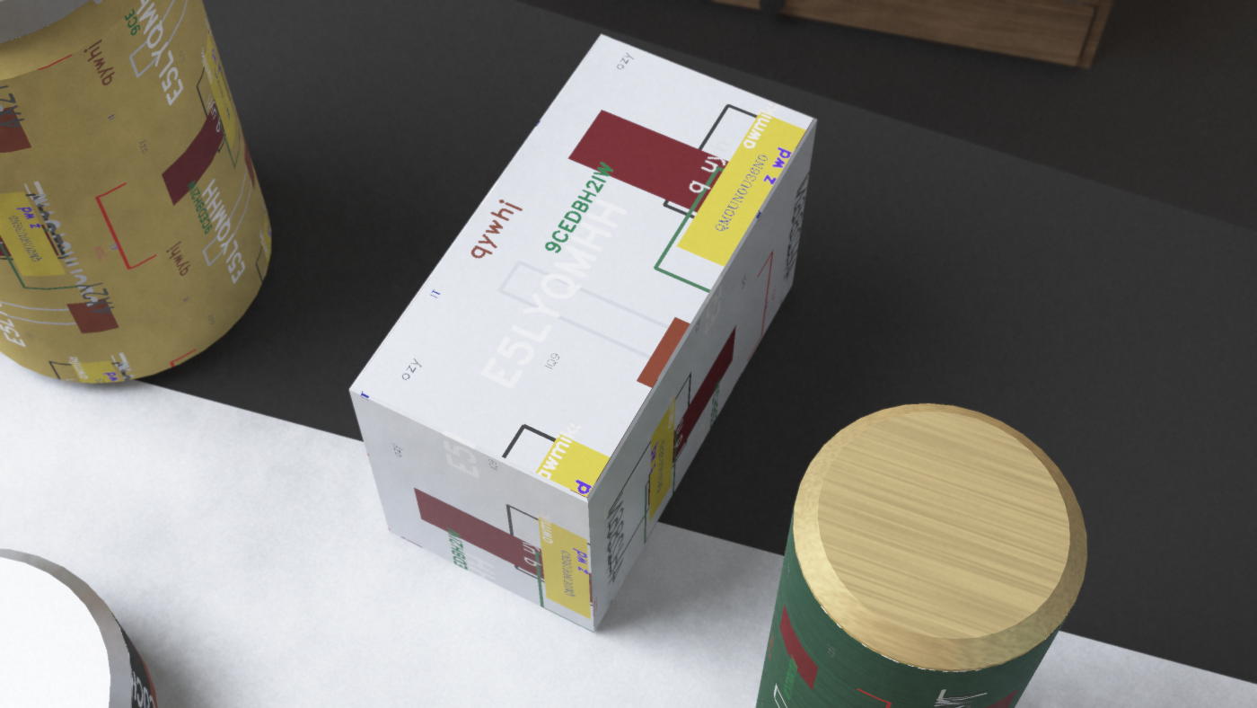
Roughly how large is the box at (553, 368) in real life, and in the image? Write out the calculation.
Physical size ≈ 14.2 cm
Opposite edges: (445, 558), (717, 80)
Size in pixels = √((717 - 445)² + (558 - 80)²) = 550 px
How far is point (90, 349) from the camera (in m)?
0.45
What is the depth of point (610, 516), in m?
0.39
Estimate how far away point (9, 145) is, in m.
0.37
